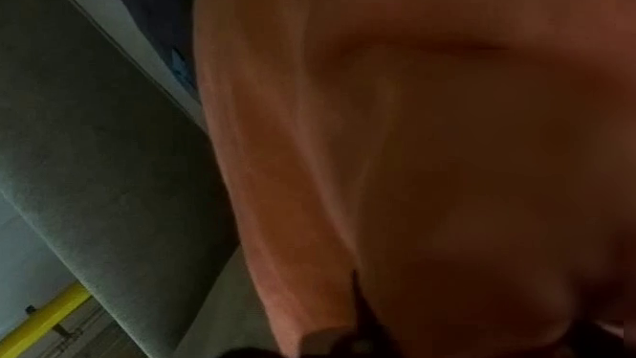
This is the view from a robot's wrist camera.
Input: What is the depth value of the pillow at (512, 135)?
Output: 12.8 centimeters
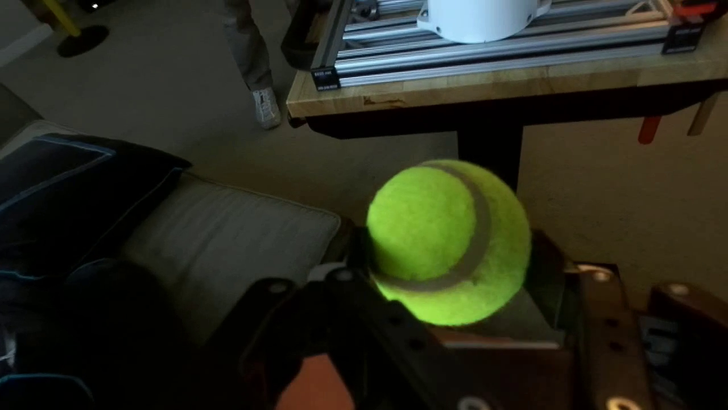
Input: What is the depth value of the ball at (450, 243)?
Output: 14.1 centimeters
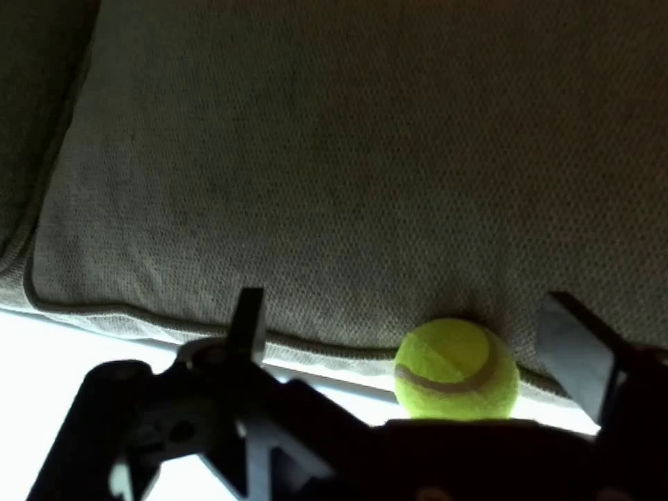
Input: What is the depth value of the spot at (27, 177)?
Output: 38.4 centimeters
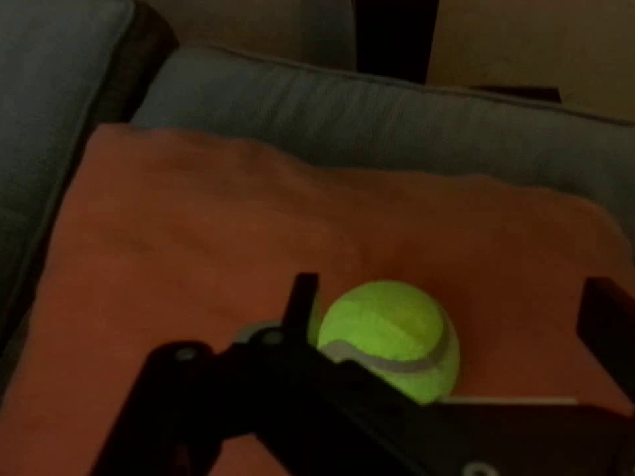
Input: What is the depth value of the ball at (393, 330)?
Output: 21.1 centimeters
